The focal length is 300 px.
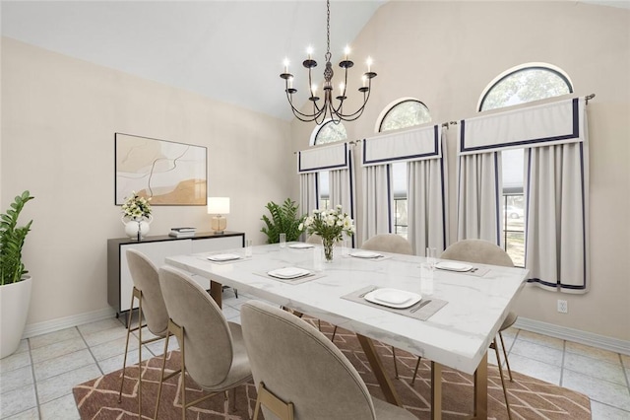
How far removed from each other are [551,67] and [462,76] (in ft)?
2.60

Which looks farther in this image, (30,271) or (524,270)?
(30,271)

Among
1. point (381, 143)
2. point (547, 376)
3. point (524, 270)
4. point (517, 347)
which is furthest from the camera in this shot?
point (381, 143)

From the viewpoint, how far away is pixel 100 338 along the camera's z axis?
2746 millimetres

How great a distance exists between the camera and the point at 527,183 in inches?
115

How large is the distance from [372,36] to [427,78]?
1138 millimetres

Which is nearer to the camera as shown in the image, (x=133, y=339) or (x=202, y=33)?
(x=133, y=339)

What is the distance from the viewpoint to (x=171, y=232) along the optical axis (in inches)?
138

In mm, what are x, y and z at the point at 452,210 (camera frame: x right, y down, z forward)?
(1572, 6, 3406)

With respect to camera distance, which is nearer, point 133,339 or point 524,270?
point 524,270

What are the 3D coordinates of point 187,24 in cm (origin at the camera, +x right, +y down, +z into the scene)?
(-138, -200, 321)

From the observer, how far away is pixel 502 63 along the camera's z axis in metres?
3.08

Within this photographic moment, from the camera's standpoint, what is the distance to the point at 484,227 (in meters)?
3.10

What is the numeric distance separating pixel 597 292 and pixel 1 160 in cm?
540

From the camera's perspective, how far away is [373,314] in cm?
108

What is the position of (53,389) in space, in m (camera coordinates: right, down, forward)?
(-1.73, 1.19, 1.97)

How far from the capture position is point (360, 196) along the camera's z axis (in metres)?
4.27

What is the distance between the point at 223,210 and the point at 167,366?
2017 millimetres

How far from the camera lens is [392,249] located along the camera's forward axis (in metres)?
2.58

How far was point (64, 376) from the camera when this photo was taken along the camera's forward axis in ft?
7.00

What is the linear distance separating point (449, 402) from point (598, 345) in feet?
5.75

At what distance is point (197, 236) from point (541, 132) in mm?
3809

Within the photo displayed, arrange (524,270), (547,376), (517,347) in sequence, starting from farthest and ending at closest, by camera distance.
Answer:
(517,347), (547,376), (524,270)
